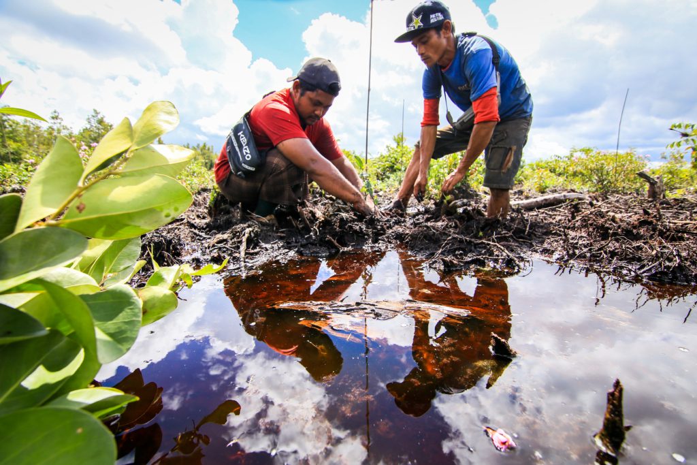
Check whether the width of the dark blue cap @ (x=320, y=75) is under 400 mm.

Yes.

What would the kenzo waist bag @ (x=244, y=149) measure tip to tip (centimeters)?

29.9 cm.

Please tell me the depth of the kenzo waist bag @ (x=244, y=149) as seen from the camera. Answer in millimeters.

1991 mm.

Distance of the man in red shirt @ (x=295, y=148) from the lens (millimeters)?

1909 mm.

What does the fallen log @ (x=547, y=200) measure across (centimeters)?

7.0 cm.

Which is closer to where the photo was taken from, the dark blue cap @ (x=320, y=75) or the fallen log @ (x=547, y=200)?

The dark blue cap.

